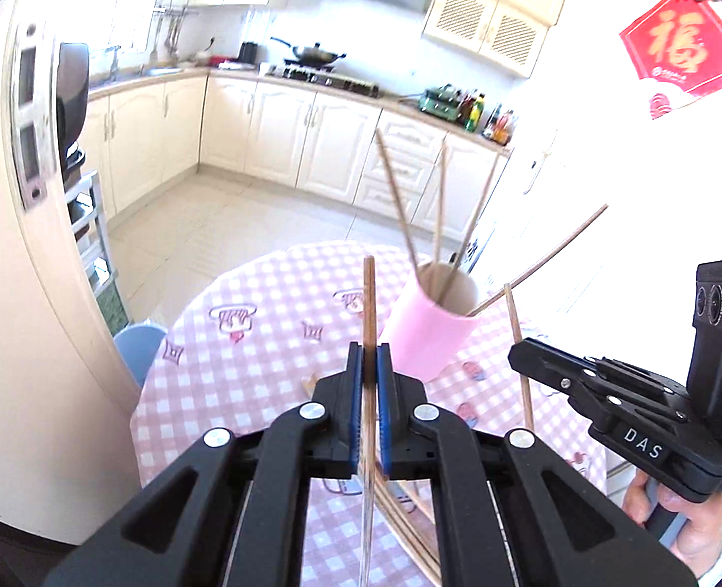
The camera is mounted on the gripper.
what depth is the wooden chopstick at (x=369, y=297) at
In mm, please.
141 mm
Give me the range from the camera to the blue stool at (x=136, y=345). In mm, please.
710 mm
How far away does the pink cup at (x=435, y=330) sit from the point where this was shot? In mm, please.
264 mm
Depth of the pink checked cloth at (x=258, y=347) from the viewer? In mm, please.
300 mm
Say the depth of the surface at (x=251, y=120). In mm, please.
1654 mm
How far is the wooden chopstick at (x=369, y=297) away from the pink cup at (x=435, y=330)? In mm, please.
140 mm
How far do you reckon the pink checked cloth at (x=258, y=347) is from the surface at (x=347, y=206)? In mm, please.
1793 mm
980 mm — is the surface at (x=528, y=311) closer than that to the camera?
Yes
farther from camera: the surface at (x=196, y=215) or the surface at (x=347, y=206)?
The surface at (x=347, y=206)
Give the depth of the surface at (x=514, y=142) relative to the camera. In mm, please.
1551 mm
